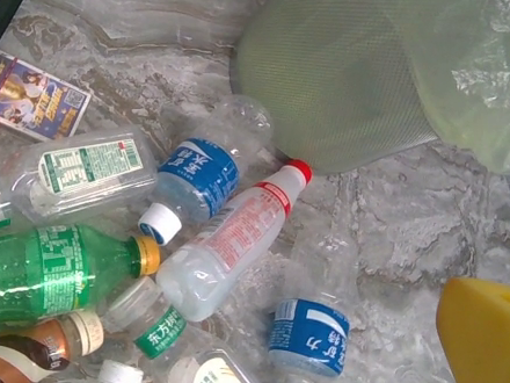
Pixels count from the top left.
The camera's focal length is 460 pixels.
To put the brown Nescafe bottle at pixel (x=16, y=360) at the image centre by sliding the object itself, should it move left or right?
Right.

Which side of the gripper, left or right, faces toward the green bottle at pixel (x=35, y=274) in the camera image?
Left.

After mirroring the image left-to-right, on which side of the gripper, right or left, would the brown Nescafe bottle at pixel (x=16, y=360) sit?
Right.

